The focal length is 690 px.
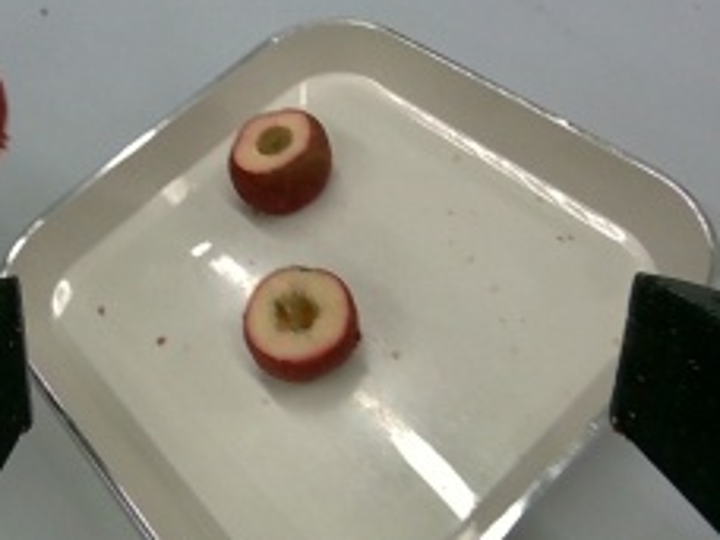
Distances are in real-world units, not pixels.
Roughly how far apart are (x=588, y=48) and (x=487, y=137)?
0.174 ft

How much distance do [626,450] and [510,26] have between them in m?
0.146

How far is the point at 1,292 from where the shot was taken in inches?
3.23

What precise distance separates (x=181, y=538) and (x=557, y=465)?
0.281 ft

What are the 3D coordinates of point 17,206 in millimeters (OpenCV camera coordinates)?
(-120, -22, 226)

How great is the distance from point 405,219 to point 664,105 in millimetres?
86

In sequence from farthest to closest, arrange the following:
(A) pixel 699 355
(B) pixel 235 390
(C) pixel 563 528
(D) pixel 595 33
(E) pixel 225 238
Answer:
1. (D) pixel 595 33
2. (E) pixel 225 238
3. (B) pixel 235 390
4. (C) pixel 563 528
5. (A) pixel 699 355

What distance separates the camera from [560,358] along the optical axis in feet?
0.584

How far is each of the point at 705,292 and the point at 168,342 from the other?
139mm

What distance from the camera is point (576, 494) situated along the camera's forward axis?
6.48 inches

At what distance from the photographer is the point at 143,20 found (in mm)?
272

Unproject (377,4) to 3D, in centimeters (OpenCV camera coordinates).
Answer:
(0.6, -9.9, 25.9)

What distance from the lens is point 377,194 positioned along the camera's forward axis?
0.209m

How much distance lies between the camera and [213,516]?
165 millimetres

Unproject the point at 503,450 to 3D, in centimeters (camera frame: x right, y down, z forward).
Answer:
(3.3, 4.2, 16.8)

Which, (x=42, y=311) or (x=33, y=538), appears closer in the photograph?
(x=33, y=538)

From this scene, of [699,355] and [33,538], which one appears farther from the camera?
[33,538]

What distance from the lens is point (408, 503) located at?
0.535 feet

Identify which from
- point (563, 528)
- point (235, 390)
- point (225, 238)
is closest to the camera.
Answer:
point (563, 528)

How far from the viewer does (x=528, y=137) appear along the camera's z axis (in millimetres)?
202

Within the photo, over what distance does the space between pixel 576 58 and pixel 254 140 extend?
0.110 metres

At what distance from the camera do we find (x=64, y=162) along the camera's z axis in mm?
235
